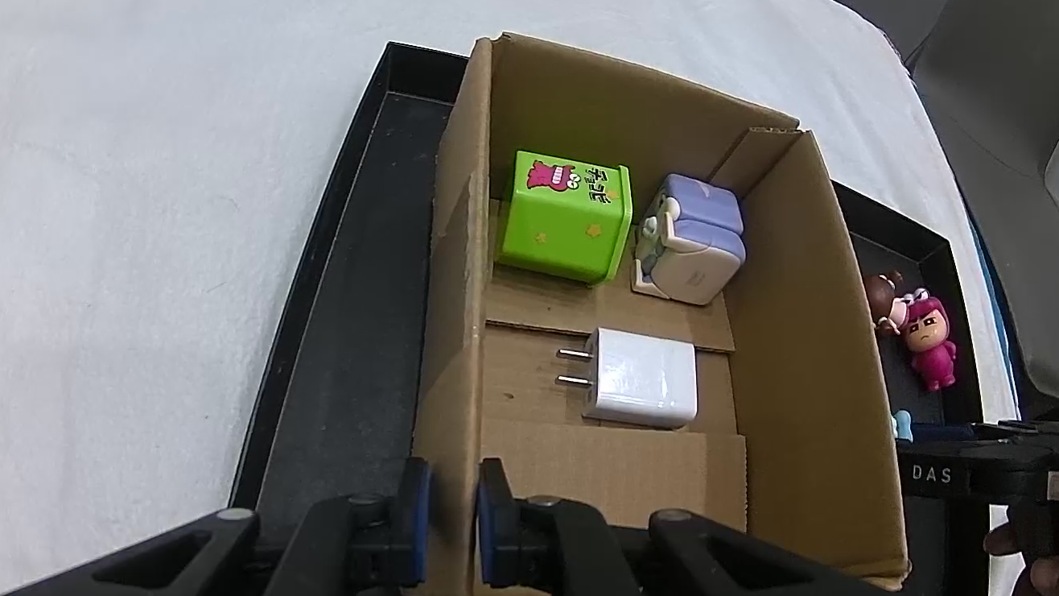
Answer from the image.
Prompt: Please compute the straight-line distance between the purple toy-like charger at column 694, row 242 and the open cardboard box at column 823, row 292.
Response: 6.2 cm

Prompt: checking depth order, the open cardboard box or the black tray nearer the camera?
Response: The open cardboard box

Prompt: Planning a pinch grasp on the green cube: how wide is it?
Response: 5.1 cm

Prompt: Compute the norm of the vector from the white plug charger at column 638, row 375 to the black tray at column 333, row 292.
Response: 13.7 cm

Prompt: Range to the purple toy-like charger at column 694, row 242?
Response: 24.9 cm

